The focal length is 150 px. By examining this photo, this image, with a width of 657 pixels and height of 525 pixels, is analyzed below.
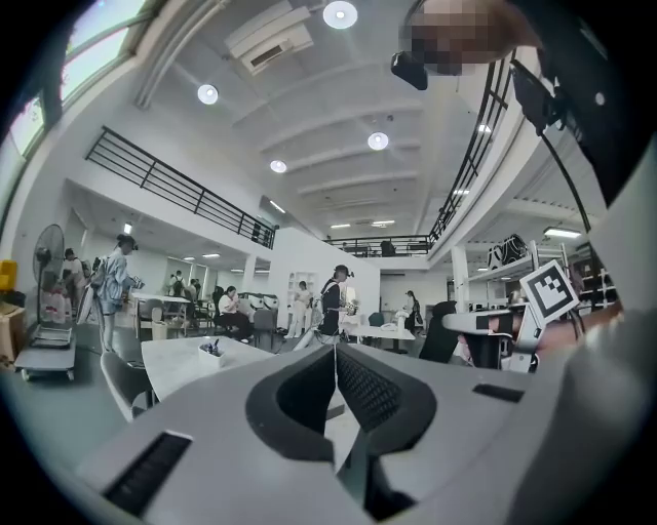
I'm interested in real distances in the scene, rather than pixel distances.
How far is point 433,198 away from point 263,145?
680.7 centimetres

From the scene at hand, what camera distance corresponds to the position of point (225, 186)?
151.53 inches

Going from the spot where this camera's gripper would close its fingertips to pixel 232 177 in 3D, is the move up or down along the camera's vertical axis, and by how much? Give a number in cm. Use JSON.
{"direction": "up", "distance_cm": 284.3}

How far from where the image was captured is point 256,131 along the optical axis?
3.817 m

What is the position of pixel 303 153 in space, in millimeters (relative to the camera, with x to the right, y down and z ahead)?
(-1032, -4084, 4846)

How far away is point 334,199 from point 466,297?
6.465 m

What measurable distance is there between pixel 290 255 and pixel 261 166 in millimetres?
3638

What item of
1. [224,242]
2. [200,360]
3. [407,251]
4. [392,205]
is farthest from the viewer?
[392,205]

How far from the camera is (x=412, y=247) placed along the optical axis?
5.463 metres

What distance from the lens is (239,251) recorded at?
456.0cm

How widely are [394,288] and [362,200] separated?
424.1 centimetres

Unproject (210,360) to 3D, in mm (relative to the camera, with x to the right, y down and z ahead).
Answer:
(-570, 450, 551)

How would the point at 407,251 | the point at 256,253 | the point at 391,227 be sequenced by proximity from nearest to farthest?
1. the point at 256,253
2. the point at 407,251
3. the point at 391,227

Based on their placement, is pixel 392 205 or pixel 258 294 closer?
pixel 258 294

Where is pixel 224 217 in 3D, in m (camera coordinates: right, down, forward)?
(-3.245, -1.441, 4.017)

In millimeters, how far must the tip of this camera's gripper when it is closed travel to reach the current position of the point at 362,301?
4240

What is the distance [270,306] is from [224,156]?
494.3 cm

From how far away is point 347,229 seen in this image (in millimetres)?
9364

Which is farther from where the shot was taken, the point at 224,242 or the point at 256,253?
the point at 256,253

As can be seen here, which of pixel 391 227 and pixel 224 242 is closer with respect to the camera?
pixel 224 242

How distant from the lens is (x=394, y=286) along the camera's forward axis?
569.6 cm

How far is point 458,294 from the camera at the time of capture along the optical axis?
2.617 metres

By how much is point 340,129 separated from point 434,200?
179.32 inches

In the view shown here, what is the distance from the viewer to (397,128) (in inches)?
139.33

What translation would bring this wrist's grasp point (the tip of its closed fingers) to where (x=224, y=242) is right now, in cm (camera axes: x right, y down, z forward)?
(-303.1, -70.1, 371.2)

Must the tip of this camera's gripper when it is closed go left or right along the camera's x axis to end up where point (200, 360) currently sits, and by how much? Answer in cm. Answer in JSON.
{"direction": "left", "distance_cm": 63.9}

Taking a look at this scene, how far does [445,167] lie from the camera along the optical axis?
390.3 centimetres
